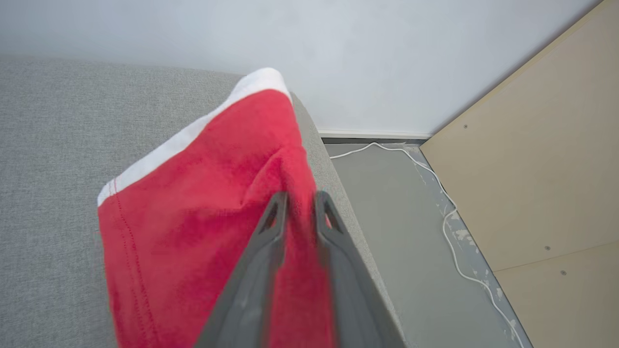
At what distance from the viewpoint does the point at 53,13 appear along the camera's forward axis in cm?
29.6

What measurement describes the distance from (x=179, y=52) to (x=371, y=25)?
0.372 meters

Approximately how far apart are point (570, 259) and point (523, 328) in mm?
303

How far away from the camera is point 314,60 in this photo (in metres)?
0.515

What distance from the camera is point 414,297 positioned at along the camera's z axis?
0.654 metres

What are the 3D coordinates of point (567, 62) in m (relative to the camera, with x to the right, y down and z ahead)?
(0.667, -0.289, 0.579)

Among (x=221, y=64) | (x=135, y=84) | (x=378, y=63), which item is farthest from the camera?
(x=378, y=63)

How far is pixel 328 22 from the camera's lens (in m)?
0.449

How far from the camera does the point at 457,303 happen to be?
2.324 feet

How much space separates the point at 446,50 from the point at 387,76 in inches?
6.31

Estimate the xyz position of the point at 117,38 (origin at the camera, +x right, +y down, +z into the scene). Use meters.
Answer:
(-0.296, -0.209, 0.353)

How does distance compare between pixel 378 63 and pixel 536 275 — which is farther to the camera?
pixel 536 275

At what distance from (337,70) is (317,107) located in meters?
0.123

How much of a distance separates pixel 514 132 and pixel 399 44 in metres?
0.501

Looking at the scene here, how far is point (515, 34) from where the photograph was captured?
63.2 cm

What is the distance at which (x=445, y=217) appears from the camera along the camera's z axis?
91.1 cm

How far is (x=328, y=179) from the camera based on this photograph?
329 mm

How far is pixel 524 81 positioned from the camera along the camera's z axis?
0.693 m

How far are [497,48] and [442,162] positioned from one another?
0.464m

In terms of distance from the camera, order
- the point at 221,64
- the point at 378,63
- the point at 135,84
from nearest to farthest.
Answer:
the point at 135,84
the point at 221,64
the point at 378,63

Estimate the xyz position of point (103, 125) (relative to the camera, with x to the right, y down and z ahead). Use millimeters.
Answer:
(-205, -49, 230)

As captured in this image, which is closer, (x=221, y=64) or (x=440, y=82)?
(x=221, y=64)

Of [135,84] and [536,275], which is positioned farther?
[536,275]
